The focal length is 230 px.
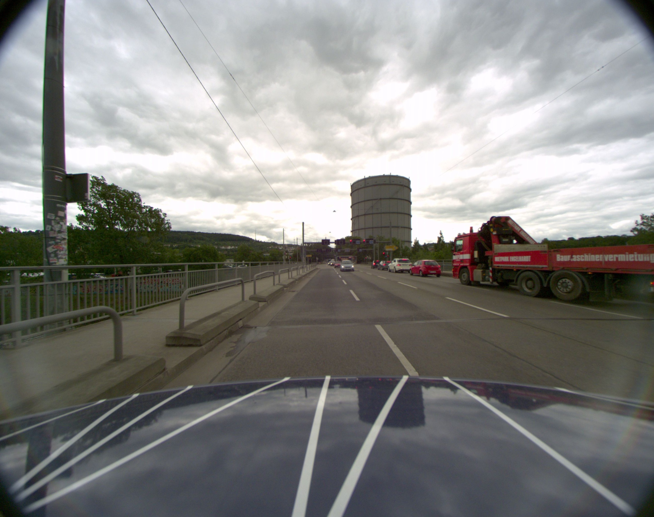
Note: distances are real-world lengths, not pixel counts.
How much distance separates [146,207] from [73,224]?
1483 cm

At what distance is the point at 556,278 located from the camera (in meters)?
7.74

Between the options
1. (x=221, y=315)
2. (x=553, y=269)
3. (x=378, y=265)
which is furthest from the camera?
(x=378, y=265)

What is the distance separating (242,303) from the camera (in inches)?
328

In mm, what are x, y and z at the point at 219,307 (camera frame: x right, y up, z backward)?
(-3608, -1550, -7638)

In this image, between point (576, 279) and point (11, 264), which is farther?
point (11, 264)

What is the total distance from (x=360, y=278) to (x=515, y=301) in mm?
10940

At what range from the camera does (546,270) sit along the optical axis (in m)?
8.16

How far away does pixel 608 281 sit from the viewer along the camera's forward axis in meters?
6.35

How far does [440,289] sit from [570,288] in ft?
14.6

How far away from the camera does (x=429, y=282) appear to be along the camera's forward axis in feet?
49.3

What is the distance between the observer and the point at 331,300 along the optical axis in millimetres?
9134

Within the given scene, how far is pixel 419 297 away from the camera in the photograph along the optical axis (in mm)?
9041

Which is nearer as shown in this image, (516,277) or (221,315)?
(221,315)

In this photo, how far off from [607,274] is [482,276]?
5378 mm

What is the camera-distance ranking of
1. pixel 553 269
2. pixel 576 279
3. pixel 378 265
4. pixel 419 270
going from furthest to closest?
pixel 378 265
pixel 419 270
pixel 553 269
pixel 576 279

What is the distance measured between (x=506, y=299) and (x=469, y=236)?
4946 mm

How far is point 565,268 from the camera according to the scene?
293 inches

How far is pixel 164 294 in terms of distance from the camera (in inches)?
283

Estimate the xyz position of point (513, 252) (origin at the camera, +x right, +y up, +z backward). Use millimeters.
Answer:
(8581, 383, -10623)

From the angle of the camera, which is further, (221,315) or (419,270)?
(419,270)

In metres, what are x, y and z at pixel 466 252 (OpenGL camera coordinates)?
(7.73, 0.48, -12.84)

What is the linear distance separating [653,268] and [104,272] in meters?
12.8
